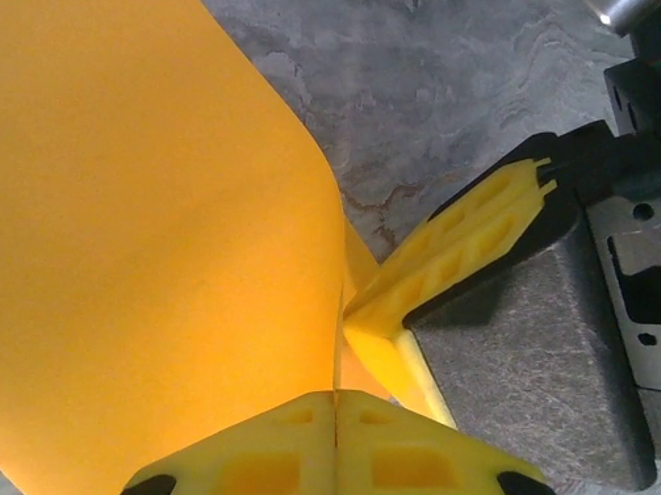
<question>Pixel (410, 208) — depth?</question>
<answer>0.160 metres</answer>
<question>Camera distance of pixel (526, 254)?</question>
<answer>0.086 metres</answer>
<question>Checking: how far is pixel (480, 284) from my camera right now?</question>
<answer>0.090 metres</answer>
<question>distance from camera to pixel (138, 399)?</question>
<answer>0.117 metres</answer>
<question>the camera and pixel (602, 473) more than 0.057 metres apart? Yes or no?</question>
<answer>yes</answer>
